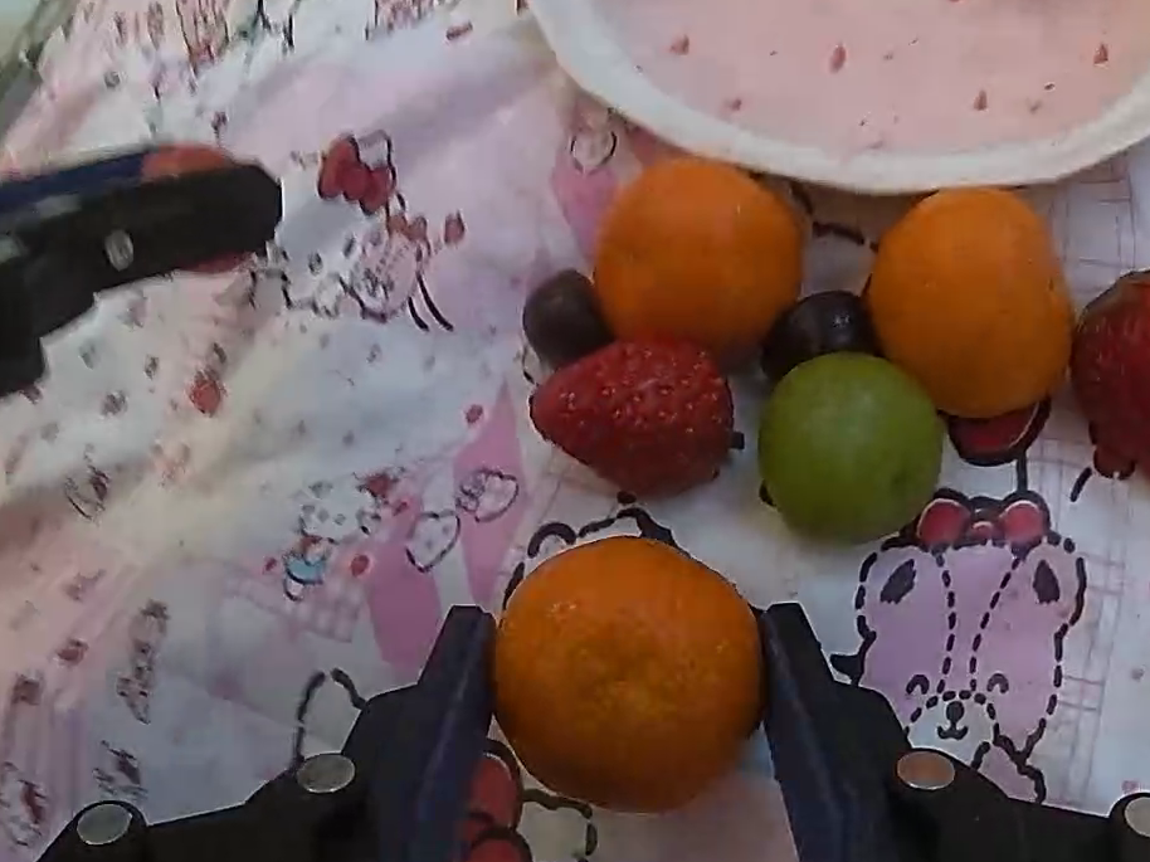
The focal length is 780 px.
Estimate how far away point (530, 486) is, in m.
0.154
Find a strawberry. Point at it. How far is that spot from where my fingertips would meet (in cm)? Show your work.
Where the fingertips would meet: pixel (632, 643), depth ≈ 12.9 cm
Strawberry: pixel (646, 413), depth ≈ 13.6 cm
Forward = object depth - fingertip depth = 13.6 - 12.9 = 0.7 cm
Right of the fingertips ≈ 0.2 cm
Down from the fingertips ≈ -3.9 cm
Straight-line distance = √(forward² + right² + down²) = √(0.7² + 0.2² + (-3.9)²) = 4.0 cm
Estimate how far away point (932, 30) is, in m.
0.176
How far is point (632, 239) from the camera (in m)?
0.150
